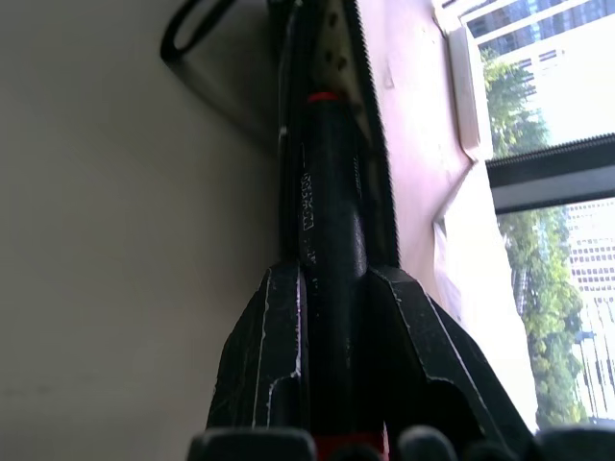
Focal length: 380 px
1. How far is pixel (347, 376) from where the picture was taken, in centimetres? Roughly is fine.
8
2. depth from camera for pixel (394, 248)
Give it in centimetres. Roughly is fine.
10
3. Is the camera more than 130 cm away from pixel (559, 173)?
Nope.
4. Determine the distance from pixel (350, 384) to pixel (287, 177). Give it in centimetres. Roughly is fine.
6
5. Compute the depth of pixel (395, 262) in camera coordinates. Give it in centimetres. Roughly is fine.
10
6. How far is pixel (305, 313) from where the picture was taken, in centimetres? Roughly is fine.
7
